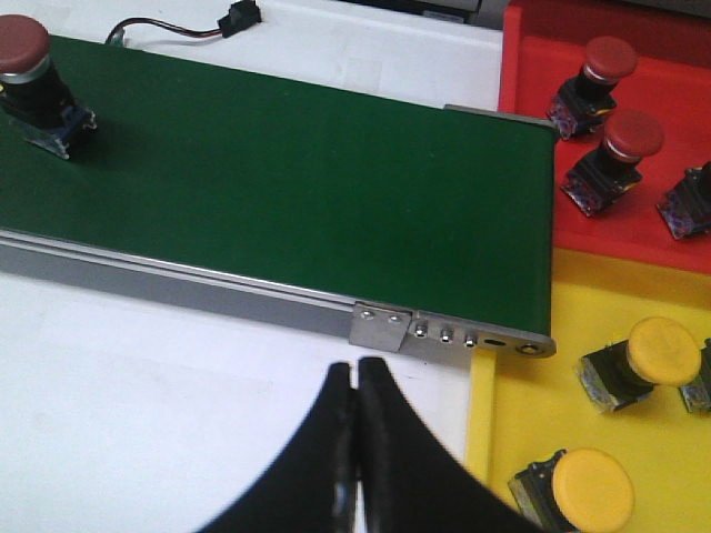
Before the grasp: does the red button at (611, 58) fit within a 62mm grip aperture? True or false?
True.
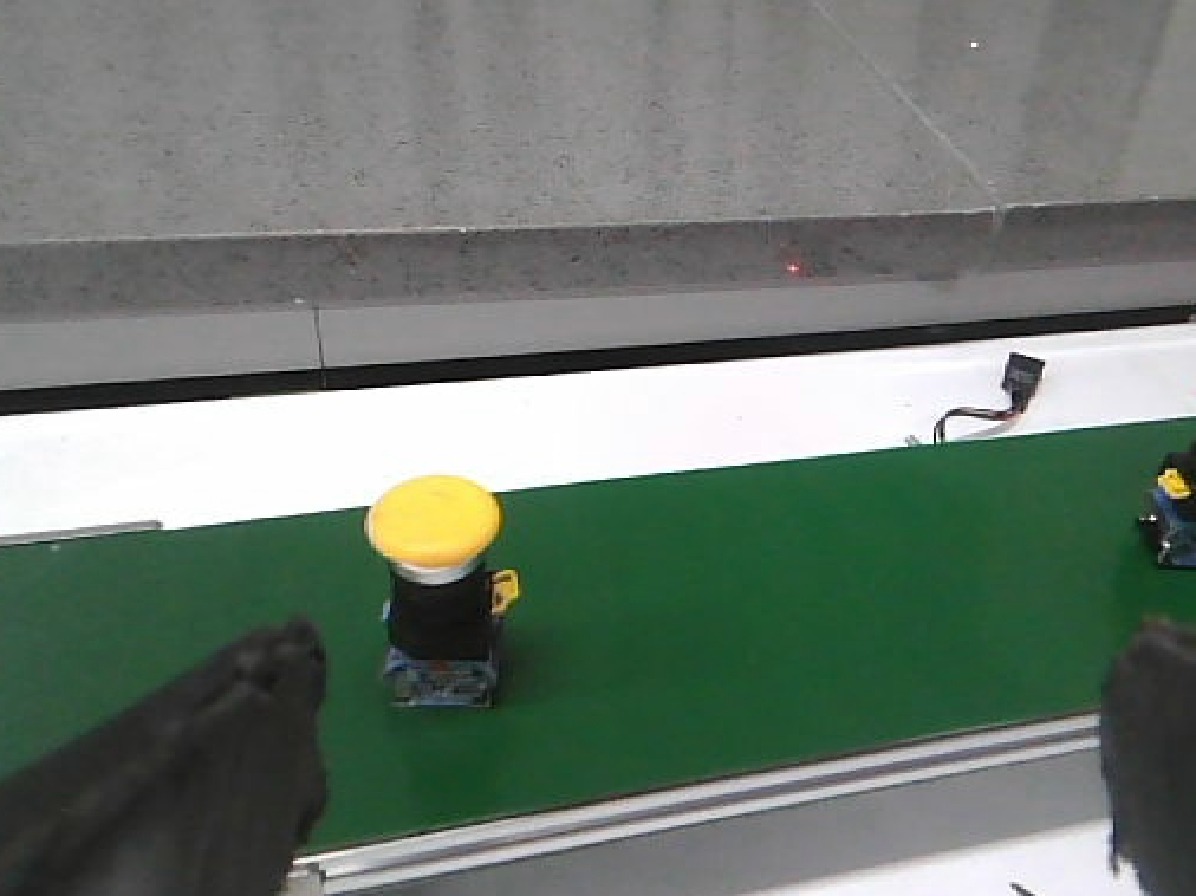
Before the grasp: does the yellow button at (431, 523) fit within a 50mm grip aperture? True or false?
True.
